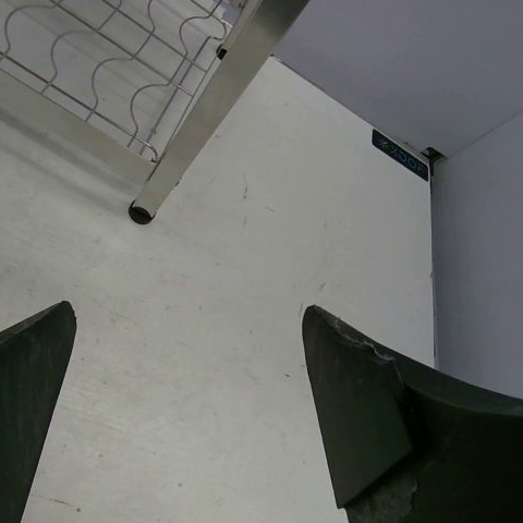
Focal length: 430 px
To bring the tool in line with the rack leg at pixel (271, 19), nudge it right.
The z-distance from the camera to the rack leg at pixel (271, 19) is 21.7 cm.
